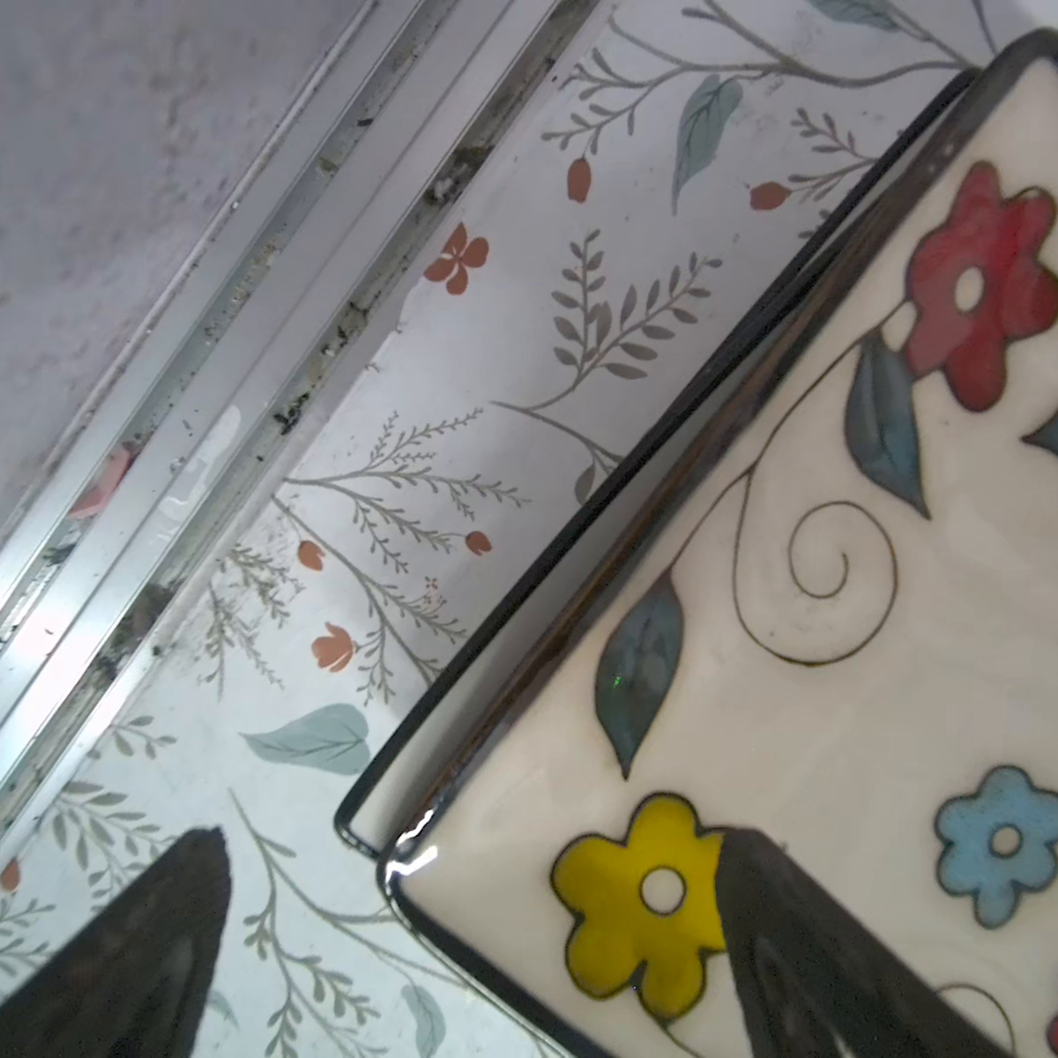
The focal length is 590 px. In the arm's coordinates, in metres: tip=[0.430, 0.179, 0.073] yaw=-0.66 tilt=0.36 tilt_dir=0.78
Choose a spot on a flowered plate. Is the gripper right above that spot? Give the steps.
Flowered plate: at (931, 762)
Where the gripper would land: (461, 766)
Error right in the image ~ 0.113 m
Error up in the image ~ -0.007 m
Image right, in the arm's axes = (cos(yaw), sin(yaw)) = (cos(-0.66), sin(-0.66)) = (0.790, -0.613)
Image up, in the arm's axes = (-sin(yaw), cos(yaw)) = (0.613, 0.790)
Move = error right * image right + error up * image up = 0.113 * (0.790, -0.613) + (-0.007) * (0.613, 0.790) = (0.085, -0.075) m
New position = tip + move = (0.430, 0.179) + (0.085, -0.075) = (0.515, 0.104) m
Length of the move = sqrt(0.085**2 + (-0.075)**2) = 0.113 m
Lined up (within 0.02 m)? 0.113 >= 0.02, so no
